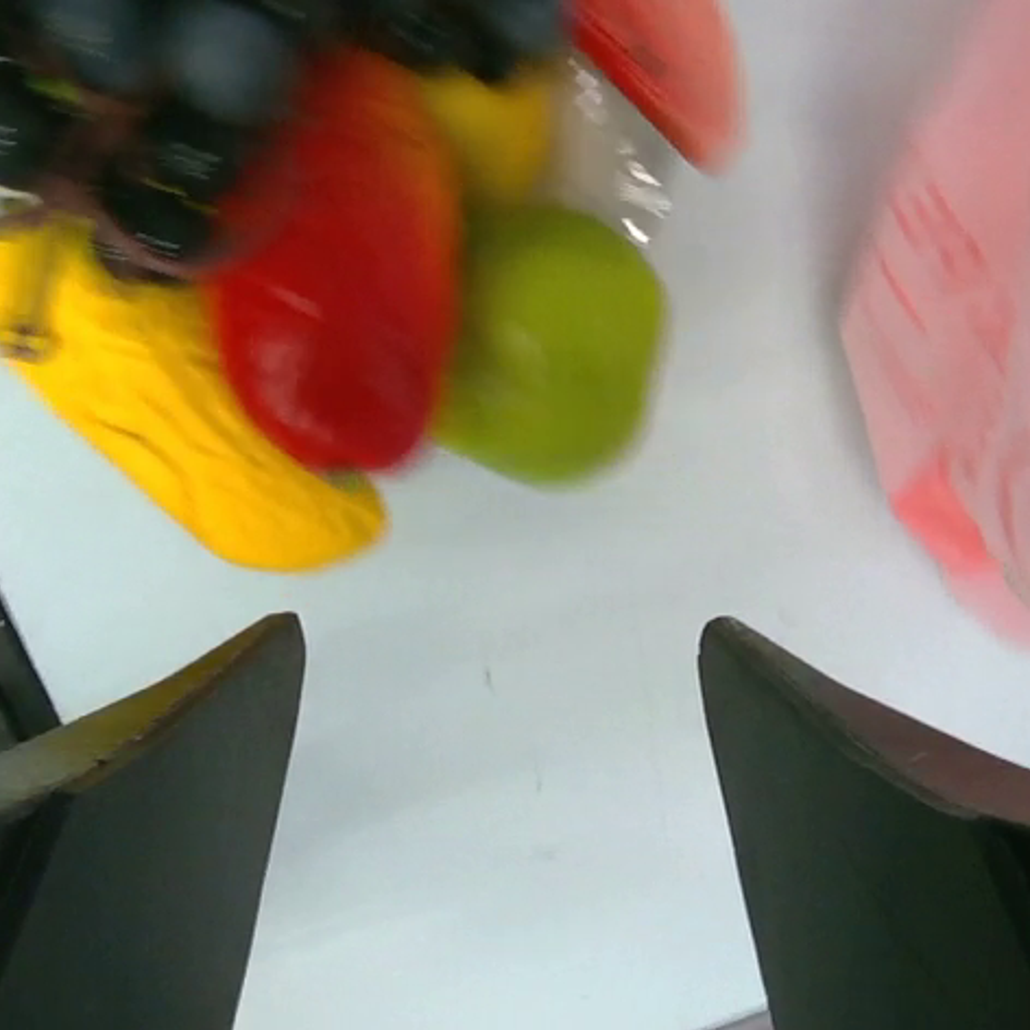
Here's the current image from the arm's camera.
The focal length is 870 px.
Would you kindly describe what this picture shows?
A gripper's two dark jaws are open over a white surface, with a blurry group of colourful fruit-like items at the upper left and a pinkish plastic bag at the right.
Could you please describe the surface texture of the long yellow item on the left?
Wrinkled and ridged
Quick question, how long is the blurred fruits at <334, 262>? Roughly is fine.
approximately 8 cm
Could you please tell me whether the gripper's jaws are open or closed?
Open, with nothing between them
